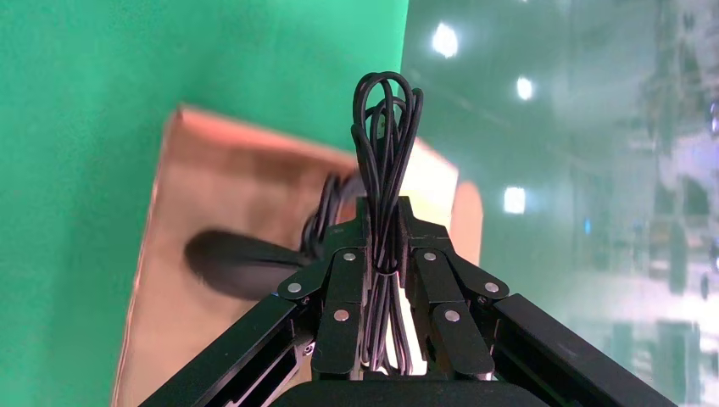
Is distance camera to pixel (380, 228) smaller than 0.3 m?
Yes.
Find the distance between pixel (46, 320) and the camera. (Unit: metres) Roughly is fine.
Approx. 0.22 m.
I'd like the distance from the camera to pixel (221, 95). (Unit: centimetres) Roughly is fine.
Approx. 29 cm.
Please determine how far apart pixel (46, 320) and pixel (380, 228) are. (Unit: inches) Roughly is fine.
Approx. 9 in.
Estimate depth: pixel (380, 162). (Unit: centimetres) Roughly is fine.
Approx. 15 cm.
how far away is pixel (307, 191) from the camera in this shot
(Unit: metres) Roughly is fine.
Approx. 0.33 m.
